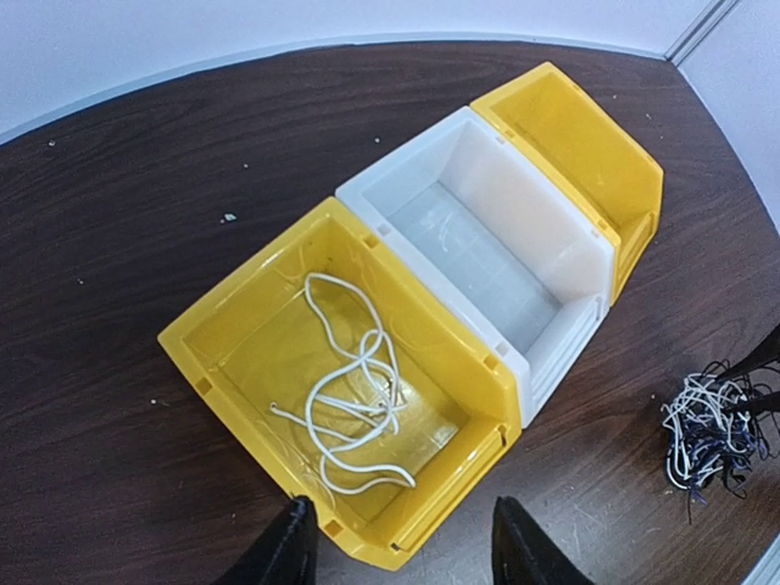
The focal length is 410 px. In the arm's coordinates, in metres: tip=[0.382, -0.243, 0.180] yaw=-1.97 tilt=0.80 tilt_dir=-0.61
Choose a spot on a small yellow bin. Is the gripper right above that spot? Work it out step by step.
Small yellow bin: pixel (250, 346)
Going straight down, the gripper lands at: (349, 476)
Gap right in the picture: about -0.069 m
Gap up in the picture: about 0.081 m
Picture right, in the arm's axes = (cos(yaw), sin(yaw)) = (cos(-1.97), sin(-1.97)) = (-0.389, -0.921)
Picture up, in the arm's axes = (-sin(yaw), cos(yaw)) = (0.921, -0.389)
Move = gap right * picture right + gap up * picture up = -0.069 * (-0.389, -0.921) + 0.081 * (0.921, -0.389) = (0.101, 0.032) m
New position = tip + move = (0.382, -0.243) + (0.101, 0.032) = (0.483, -0.211) m
Length of the move = sqrt(0.101^2 + 0.032^2) = 0.106 m
Lined up (within 0.02 m)? 0.106 >= 0.02, so no
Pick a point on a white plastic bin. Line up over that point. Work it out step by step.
White plastic bin: pixel (489, 234)
Going straight down, the gripper lands at: (349, 476)
Gap right in the picture: about 0.104 m
Gap up in the picture: about 0.182 m
Picture right, in the arm's axes = (cos(yaw), sin(yaw)) = (cos(-1.97), sin(-1.97)) = (-0.389, -0.921)
Picture up, in the arm's axes = (-sin(yaw), cos(yaw)) = (0.921, -0.389)
Move = gap right * picture right + gap up * picture up = 0.104 * (-0.389, -0.921) + 0.182 * (0.921, -0.389) = (0.127, -0.167) m
New position = tip + move = (0.382, -0.243) + (0.127, -0.167) = (0.509, -0.410) m
Length of the move = sqrt(0.127^2 + (-0.167)^2) = 0.210 m
Lined up already (within 0.02 m)? 0.210 >= 0.02, so no
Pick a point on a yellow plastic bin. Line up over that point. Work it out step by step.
Yellow plastic bin: pixel (542, 112)
Going straight down, the gripper lands at: (349, 476)
Gap right in the picture: about 0.157 m
Gap up in the picture: about 0.300 m
Picture right, in the arm's axes = (cos(yaw), sin(yaw)) = (cos(-1.97), sin(-1.97)) = (-0.389, -0.921)
Picture up, in the arm's axes = (-sin(yaw), cos(yaw)) = (0.921, -0.389)
Move = gap right * picture right + gap up * picture up = 0.157 * (-0.389, -0.921) + 0.300 * (0.921, -0.389) = (0.215, -0.261) m
New position = tip + move = (0.382, -0.243) + (0.215, -0.261) = (0.597, -0.504) m
Length of the move = sqrt(0.215^2 + (-0.261)^2) = 0.338 m
Lined up already (within 0.02 m)? 0.338 >= 0.02, so no
